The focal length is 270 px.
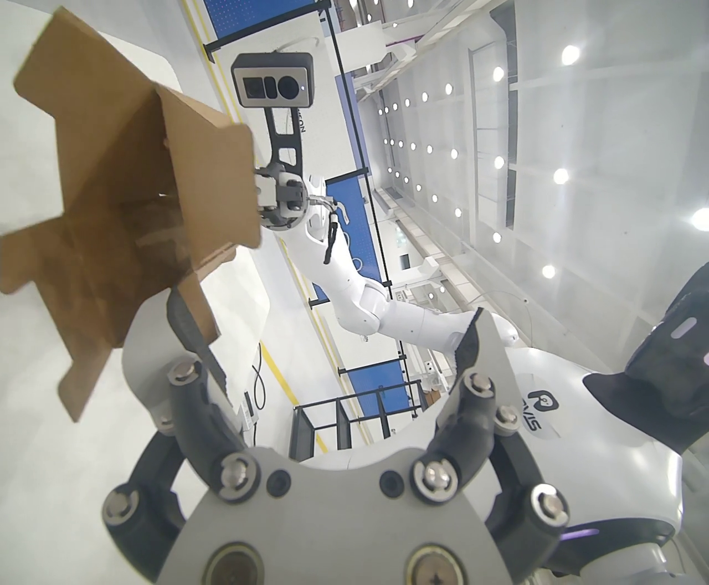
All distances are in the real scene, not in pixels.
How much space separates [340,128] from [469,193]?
3859mm

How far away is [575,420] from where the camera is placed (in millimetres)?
311

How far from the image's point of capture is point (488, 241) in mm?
5370

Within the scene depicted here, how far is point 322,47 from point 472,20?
3.71 m

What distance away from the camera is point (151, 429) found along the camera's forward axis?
0.29 m

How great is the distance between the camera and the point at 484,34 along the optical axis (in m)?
3.88

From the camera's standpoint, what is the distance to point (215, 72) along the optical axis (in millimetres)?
2313

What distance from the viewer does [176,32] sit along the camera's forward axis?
1789 mm

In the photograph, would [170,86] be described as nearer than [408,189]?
Yes

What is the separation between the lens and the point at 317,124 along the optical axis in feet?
8.41

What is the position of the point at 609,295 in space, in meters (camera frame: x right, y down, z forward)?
(3.615, -0.026, 3.329)

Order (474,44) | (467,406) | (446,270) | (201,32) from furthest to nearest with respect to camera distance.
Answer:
(446,270)
(474,44)
(201,32)
(467,406)

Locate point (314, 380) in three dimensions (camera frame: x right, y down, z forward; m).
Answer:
(-0.272, 0.941, 3.008)

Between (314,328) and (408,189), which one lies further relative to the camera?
(408,189)

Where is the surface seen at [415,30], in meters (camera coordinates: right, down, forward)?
(1.422, -4.934, 4.574)

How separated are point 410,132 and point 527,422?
25.472ft

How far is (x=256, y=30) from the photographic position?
85.11 inches

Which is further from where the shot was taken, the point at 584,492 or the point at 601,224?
the point at 601,224

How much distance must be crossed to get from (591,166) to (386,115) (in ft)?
16.19

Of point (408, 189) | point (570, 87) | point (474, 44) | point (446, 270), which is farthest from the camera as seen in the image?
point (408, 189)

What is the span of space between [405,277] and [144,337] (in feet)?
20.81

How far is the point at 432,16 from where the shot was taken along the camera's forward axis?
433.7 cm

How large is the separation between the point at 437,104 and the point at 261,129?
184.99 inches
